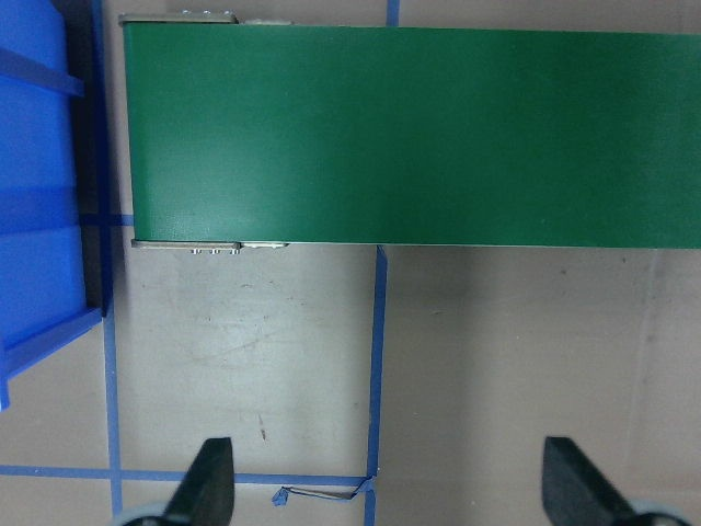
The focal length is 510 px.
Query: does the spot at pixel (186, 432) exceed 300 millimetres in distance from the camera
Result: yes
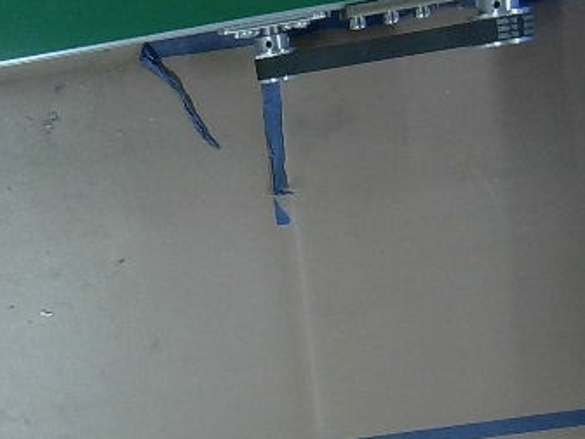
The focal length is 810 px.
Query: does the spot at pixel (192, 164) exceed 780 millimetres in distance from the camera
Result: no
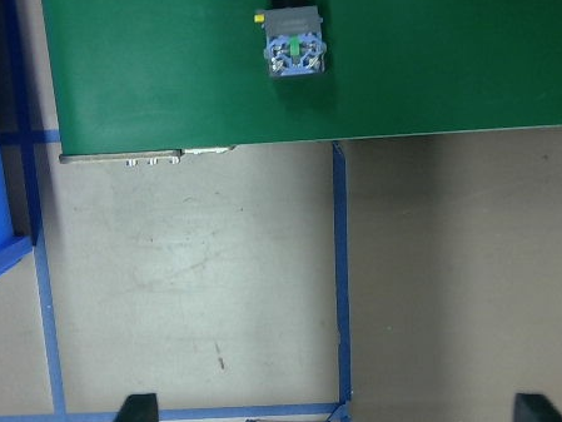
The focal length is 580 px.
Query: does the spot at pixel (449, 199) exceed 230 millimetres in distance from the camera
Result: yes
